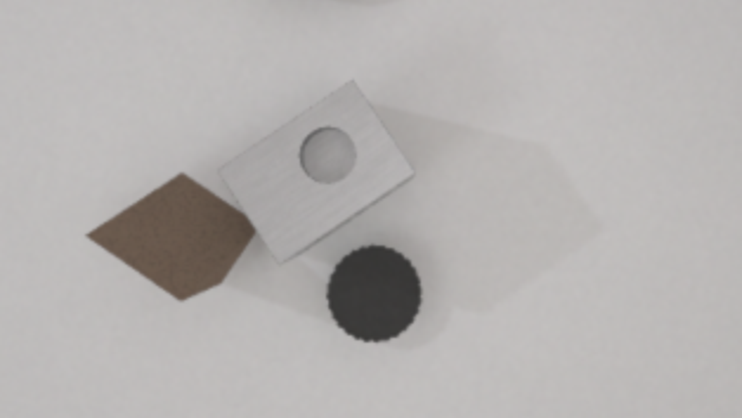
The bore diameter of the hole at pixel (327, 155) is 0.027m.
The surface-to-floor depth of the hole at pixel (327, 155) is 0.015m.
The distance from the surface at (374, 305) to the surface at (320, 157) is 0.094m.
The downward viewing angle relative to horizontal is 88 degrees.
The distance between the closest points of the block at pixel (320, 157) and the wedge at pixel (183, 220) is 0.009m.
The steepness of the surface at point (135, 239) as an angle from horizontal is 63 degrees.
